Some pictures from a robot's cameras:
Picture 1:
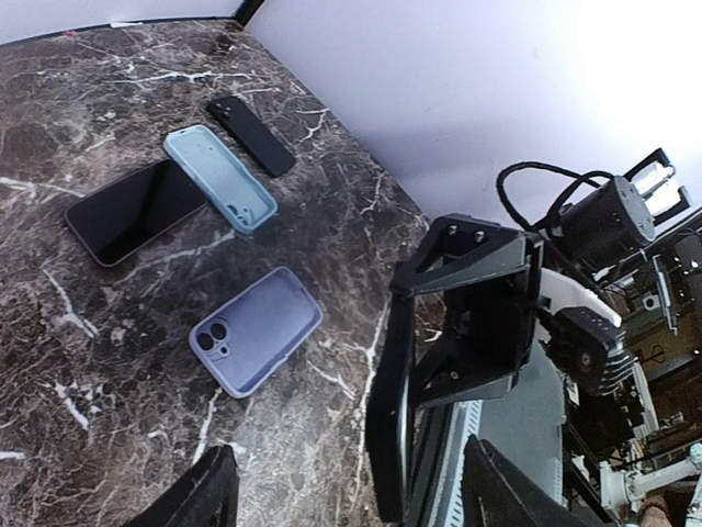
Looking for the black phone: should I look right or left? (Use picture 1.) left
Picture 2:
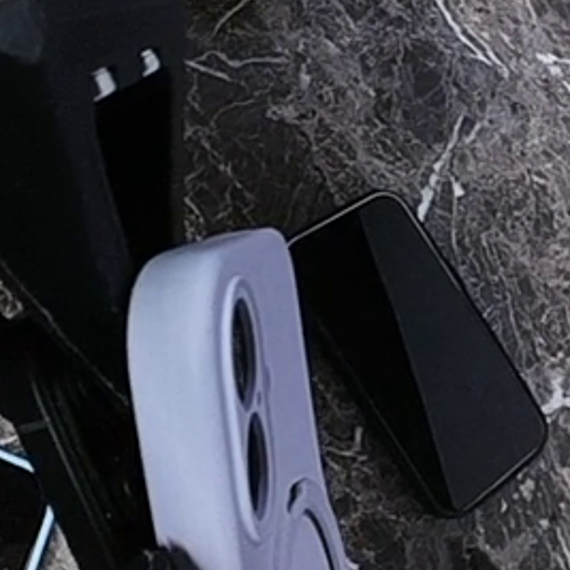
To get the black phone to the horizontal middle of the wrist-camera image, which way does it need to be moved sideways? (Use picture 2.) left
